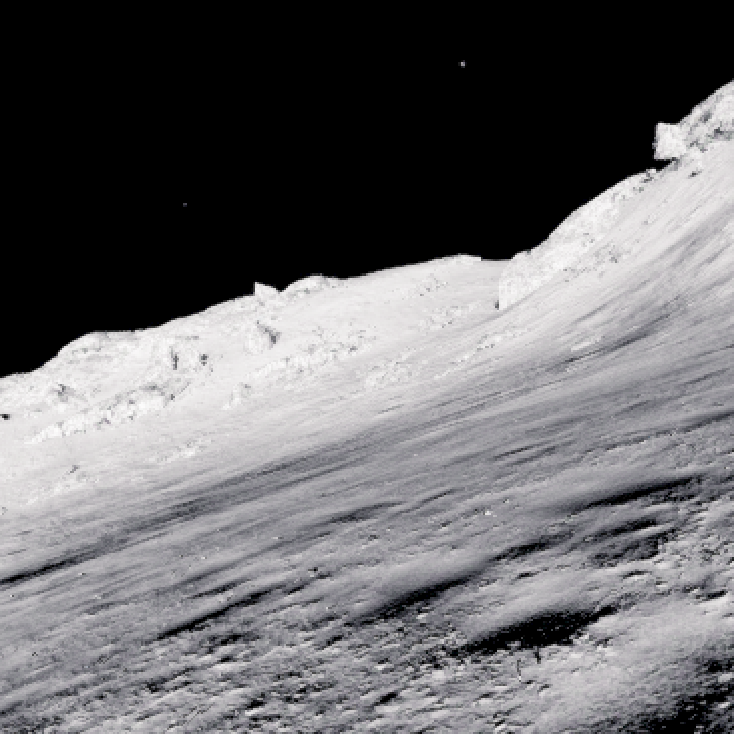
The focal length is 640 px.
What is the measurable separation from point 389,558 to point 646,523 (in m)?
2.08

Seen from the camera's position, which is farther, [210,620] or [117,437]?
[117,437]

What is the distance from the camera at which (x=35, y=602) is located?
11.2 metres

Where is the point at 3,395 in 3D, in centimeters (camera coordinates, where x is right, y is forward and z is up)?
(-3534, 6917, -278)

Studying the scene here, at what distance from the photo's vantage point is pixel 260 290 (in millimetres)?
70376

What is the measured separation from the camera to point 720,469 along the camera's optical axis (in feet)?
13.9

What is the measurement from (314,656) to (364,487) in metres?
6.56

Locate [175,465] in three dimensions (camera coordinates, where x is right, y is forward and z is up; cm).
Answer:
(-1130, 4112, -599)

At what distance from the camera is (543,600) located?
3163 millimetres

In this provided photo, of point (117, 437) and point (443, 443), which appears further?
point (117, 437)

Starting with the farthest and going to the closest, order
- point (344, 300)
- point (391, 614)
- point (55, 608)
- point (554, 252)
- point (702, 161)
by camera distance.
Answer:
point (344, 300), point (554, 252), point (702, 161), point (55, 608), point (391, 614)

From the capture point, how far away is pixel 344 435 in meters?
30.4

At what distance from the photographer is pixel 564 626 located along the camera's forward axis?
2.80 m

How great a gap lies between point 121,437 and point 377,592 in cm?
5099

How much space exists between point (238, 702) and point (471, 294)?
5431 centimetres

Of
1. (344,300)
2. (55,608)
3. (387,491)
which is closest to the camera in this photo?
(387,491)

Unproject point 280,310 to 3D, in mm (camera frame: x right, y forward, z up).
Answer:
(-8535, 68375, 5816)

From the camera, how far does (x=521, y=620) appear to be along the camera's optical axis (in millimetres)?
3028

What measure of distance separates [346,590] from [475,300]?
50221 millimetres

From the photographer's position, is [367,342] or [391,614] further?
[367,342]

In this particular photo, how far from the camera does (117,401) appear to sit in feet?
188

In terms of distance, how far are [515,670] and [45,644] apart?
18.8 feet

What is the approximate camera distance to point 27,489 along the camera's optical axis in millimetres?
46738
